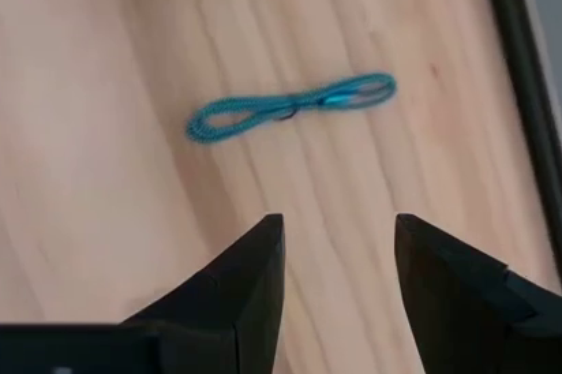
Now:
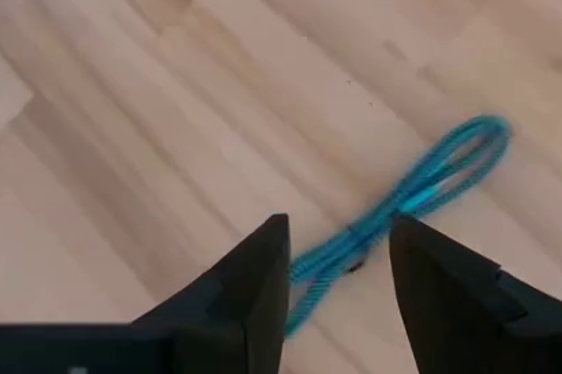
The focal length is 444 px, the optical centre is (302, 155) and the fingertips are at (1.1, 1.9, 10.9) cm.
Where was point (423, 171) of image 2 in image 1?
[344, 86]
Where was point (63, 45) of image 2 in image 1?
out of view
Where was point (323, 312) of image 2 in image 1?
[249, 136]
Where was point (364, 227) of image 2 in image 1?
[300, 99]
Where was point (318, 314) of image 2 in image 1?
[246, 136]
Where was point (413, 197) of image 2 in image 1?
[333, 96]
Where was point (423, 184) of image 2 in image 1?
[341, 92]
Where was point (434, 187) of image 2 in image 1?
[345, 96]
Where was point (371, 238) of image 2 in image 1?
[303, 105]
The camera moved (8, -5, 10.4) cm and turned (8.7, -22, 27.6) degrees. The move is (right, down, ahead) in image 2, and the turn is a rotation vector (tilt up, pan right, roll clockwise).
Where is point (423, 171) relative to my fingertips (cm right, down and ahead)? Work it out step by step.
Same point in image 1: (344, 86)
Lens distortion: small
Corrected for the turn = (344, 86) rotated by (-8.7, 22, -27.6) degrees = (497, 93)
Parallax in y = 93 − 171 = -78 px
Pixels from centre = 93 − 155 = -62 px
Depth = (focal length × move down − pixels from centre × move ahead) ÷ parallax = (444 × (-5) − (-62) × 10.4) ÷ (-78) = (-2220 − (-644.8)) ÷ (-78) = -1575.2 ÷ (-78) = 20.2 cm
Right of the camera = (x − centre x) × depth ÷ focal length = (423 − 302) × 20.2 ÷ 444 = 5.5 cm
Down from the camera = (y − centre y) × depth ÷ focal length = (171 − 155) × 20.2 ÷ 444 = 0.7 cm
Offset = (right, down, depth) − fingertips = (5.5, 0.7, 20.2) − (1.1, 1.9, 10.9) = (4.4, -1.2, 9.3) cm
If I closed now, would that point be between the fingertips? no
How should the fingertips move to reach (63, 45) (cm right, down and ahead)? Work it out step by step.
Same point in image 1: out of view, so can't triangulate
Estimated depth ≈ 23.8 cm
Right of the camera = (x − centre x) × depth ÷ focal length = (63 − 302) × 23.8 ÷ 444 = -12.8 cm
Down from the camera = (y − centre y) × depth ÷ focal length = (45 − 155) × 23.8 ÷ 444 = -5.9 cm
Offset = (right, down, depth) − fingertips = (-12.8, -5.9, 23.8) − (1.1, 1.9, 10.9) = (-13.9, -7.8, 12.9) cm
If I closed now, would that point be between the fingertips? no
